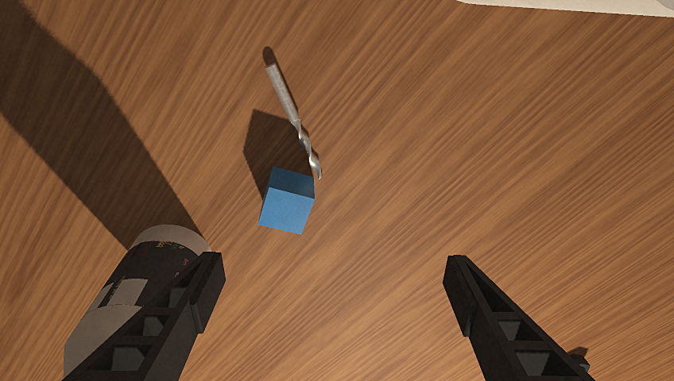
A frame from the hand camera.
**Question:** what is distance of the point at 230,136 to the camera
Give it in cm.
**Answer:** 17.9 centimeters

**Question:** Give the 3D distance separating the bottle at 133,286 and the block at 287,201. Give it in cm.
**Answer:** 8.3 centimeters

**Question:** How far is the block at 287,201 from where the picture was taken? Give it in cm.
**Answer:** 17.4 centimeters

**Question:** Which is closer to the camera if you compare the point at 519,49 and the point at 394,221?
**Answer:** the point at 519,49

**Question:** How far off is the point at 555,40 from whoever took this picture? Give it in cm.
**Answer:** 16.8 centimeters

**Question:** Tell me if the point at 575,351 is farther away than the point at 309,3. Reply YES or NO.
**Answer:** YES

